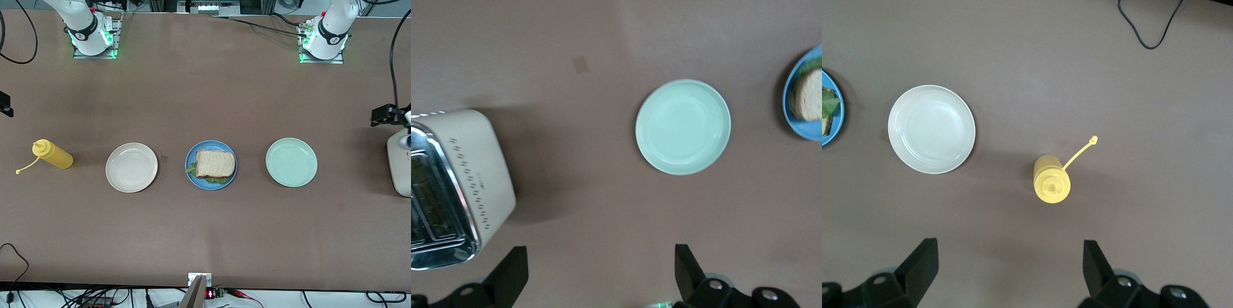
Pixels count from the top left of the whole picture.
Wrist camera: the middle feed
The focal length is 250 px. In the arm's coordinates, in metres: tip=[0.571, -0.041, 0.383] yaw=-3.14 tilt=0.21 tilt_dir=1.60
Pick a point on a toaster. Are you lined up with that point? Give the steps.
Toaster: at (459, 186)
Going straight down, the gripper lands at: (612, 131)
Error right in the picture: about -0.237 m
Error up in the picture: about -0.047 m
Picture right, in the arm's axes = (cos(yaw), sin(yaw)) = (cos(-3.14), sin(-3.14)) = (-1.000, -0.002)
Picture up, in the arm's axes = (-sin(yaw), cos(yaw)) = (0.002, -1.000)
Move = error right * picture right + error up * picture up = -0.237 * (-1.000, -0.002) + (-0.047) * (0.002, -1.000) = (0.237, 0.047) m
Goal = tip + move = (0.571, -0.041) + (0.237, 0.047) = (0.808, 0.006) m
Length of the move = sqrt(0.237^2 + 0.047^2) = 0.242 m
Lined up (within 0.02 m)? 0.242 >= 0.02, so no
